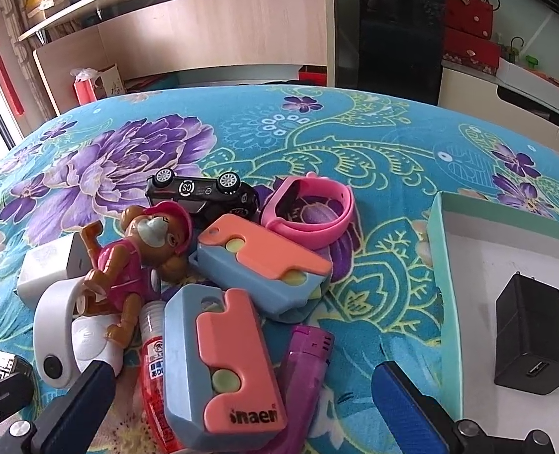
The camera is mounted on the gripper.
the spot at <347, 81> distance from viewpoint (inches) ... 50
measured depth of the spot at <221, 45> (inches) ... 49
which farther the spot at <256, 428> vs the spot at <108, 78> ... spot at <108, 78>
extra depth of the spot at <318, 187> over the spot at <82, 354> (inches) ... 4
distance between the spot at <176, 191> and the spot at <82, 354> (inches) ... 4
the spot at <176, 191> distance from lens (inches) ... 7
